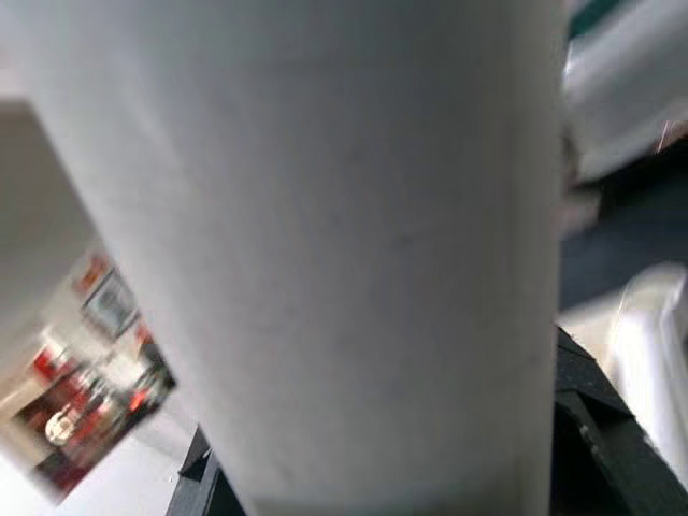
Tell me the distance from the viewpoint to the spot at x=489, y=350.
Answer: 0.060 m.
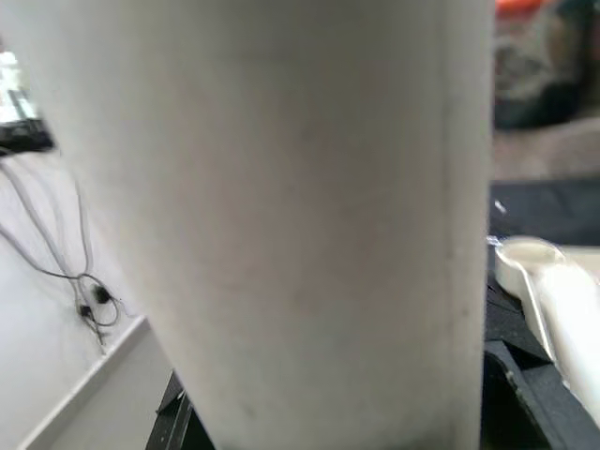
Tell me the distance from the viewpoint to the spot at x=193, y=337.
Answer: 0.054 m.
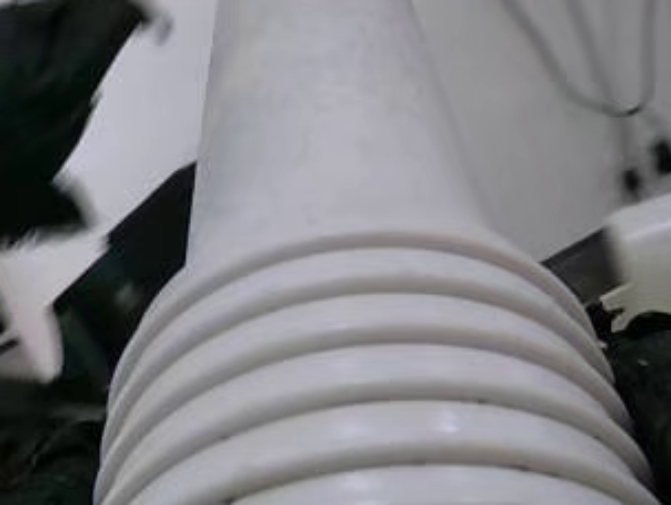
Tell me the distance from the viewpoint to the spot at x=229, y=452.
Answer: 0.061 m.
